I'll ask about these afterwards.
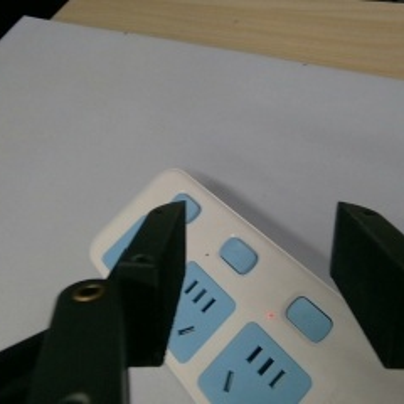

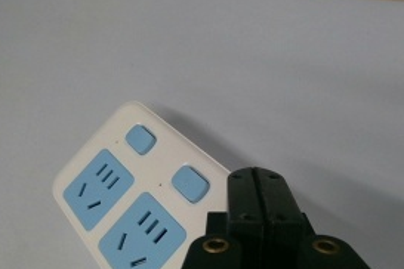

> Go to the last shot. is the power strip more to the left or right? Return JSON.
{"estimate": "left"}
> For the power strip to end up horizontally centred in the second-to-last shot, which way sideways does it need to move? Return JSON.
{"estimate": "left"}
